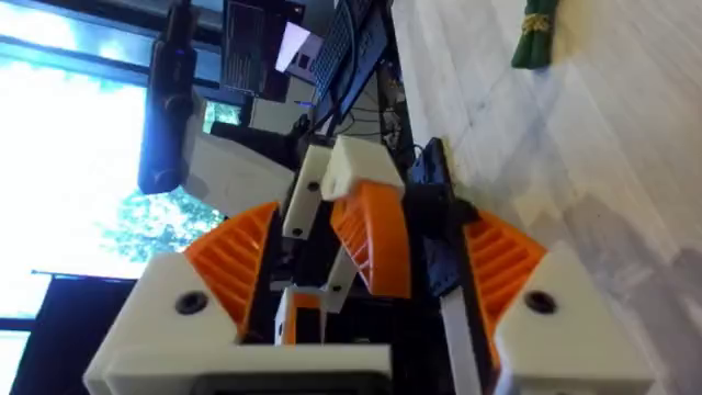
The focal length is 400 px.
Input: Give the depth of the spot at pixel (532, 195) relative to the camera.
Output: 1.1 ft
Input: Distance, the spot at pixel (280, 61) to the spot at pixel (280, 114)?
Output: 3.2 ft
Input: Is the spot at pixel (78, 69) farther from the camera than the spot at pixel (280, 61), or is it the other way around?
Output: The spot at pixel (78, 69)
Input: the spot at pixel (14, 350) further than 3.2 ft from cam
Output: Yes
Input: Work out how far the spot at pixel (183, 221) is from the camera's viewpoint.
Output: 10.4 ft
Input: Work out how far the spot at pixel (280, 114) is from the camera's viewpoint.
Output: 9.6 ft
